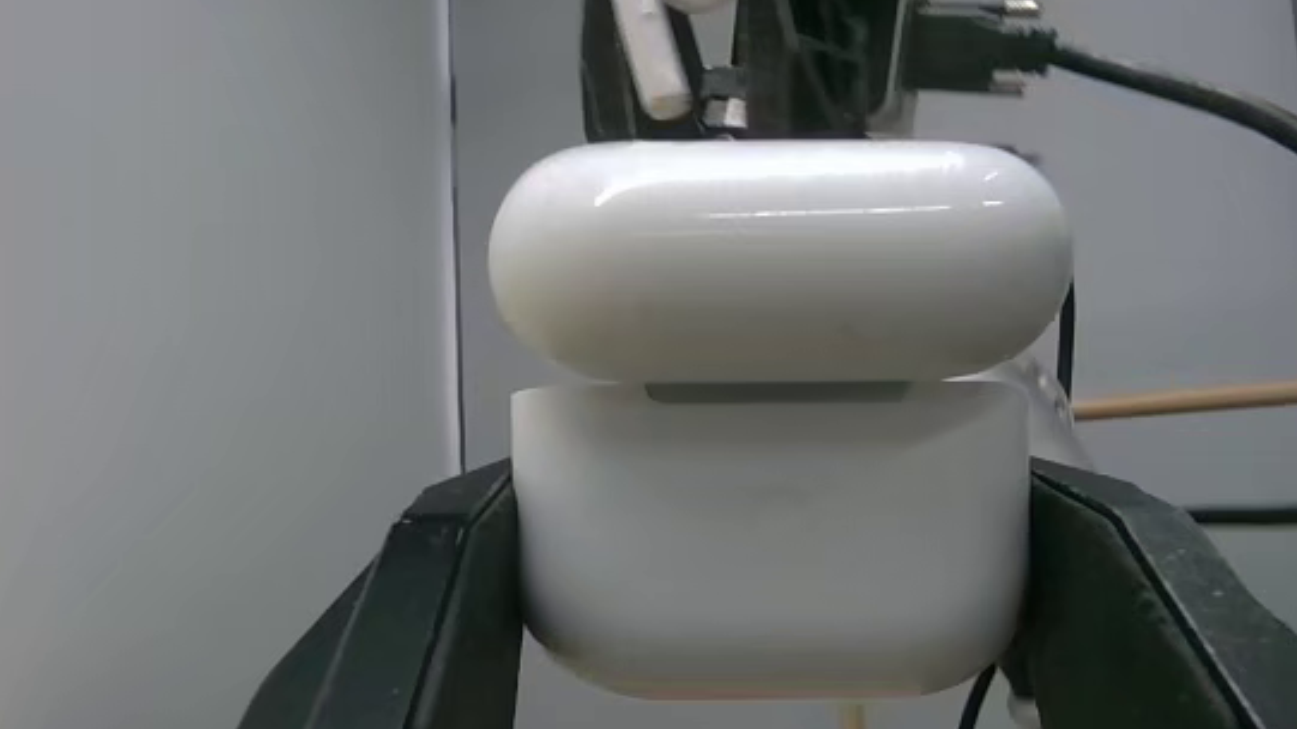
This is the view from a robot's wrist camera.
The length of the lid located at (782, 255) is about five centimetres.
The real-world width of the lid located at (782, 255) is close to two centimetres.
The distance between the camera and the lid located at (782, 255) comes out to seven centimetres.
